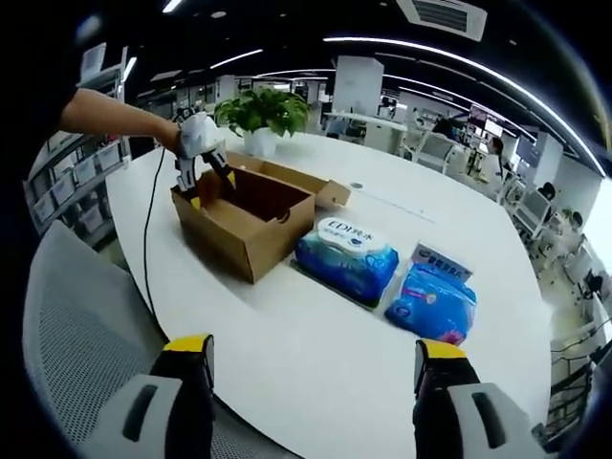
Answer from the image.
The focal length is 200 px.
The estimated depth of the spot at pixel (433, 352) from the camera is 0.082 m.
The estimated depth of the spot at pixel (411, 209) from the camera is 0.515 m.
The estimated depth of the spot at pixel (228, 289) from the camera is 0.285 m.
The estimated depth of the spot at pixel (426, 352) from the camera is 0.084 m.
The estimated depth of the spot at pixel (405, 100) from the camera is 4.300 m.
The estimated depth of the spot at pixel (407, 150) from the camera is 2.117 m.
